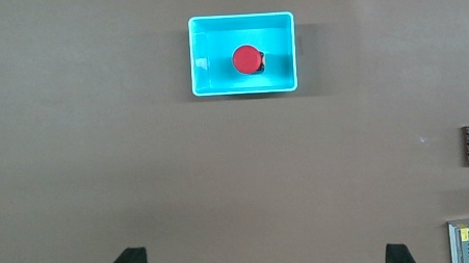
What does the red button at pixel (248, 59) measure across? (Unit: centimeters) Roughly 3.9 cm
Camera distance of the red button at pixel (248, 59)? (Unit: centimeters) Roughly 54.2 cm
